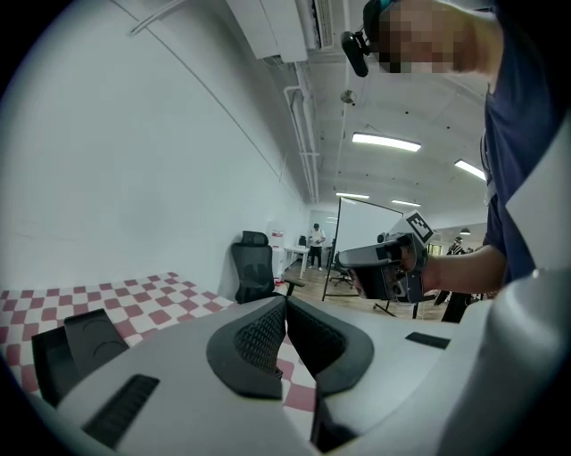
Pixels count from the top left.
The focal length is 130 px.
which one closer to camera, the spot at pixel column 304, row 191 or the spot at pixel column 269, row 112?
the spot at pixel column 269, row 112

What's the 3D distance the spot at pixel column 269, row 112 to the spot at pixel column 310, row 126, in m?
0.66 meters

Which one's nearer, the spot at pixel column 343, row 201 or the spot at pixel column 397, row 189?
the spot at pixel column 343, row 201

